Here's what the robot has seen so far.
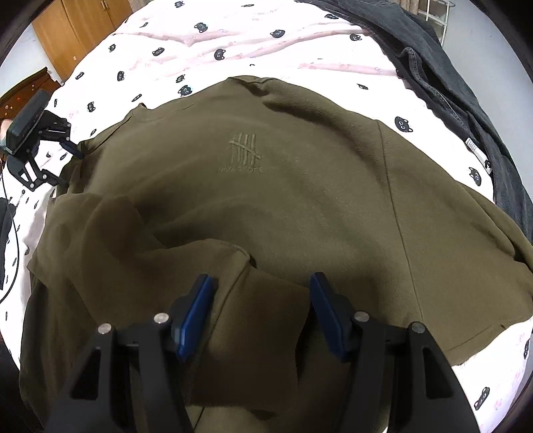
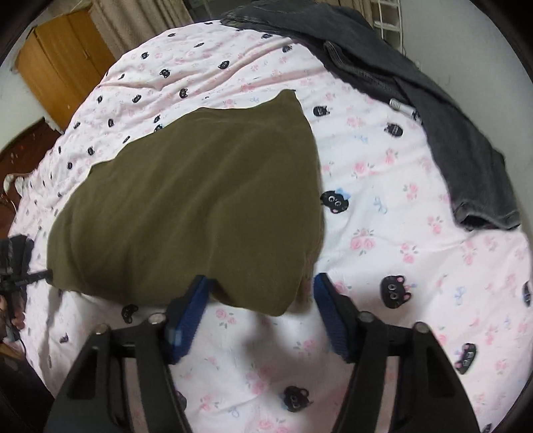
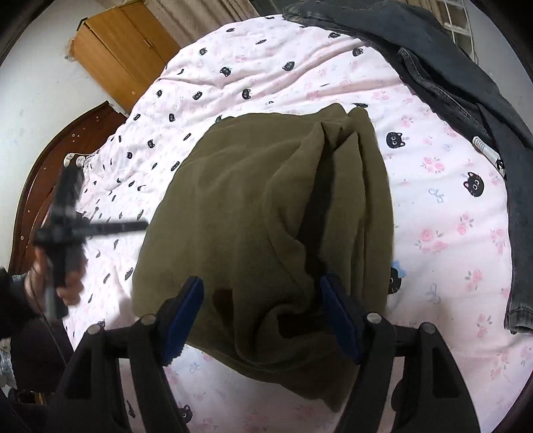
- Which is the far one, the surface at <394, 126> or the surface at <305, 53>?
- The surface at <305, 53>
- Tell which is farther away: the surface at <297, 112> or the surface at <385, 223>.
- The surface at <297, 112>
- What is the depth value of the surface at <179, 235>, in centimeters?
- 19.5 centimeters
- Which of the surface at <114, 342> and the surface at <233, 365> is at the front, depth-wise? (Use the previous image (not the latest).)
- The surface at <114, 342>
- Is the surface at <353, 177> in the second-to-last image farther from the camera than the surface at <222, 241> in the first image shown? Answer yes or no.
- Yes
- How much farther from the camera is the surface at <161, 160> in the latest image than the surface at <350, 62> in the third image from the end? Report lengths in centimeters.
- 29.3 centimeters
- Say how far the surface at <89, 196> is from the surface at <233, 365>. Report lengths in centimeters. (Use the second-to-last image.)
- 39.6 centimeters
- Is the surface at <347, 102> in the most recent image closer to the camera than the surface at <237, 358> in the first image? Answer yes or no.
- No
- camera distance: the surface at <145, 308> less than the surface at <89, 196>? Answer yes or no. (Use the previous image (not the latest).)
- Yes
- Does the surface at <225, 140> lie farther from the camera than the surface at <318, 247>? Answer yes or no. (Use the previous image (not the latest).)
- Yes
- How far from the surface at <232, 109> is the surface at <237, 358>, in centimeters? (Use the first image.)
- 23.6 centimeters
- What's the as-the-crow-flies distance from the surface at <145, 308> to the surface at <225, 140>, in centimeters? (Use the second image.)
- 22.0 centimeters
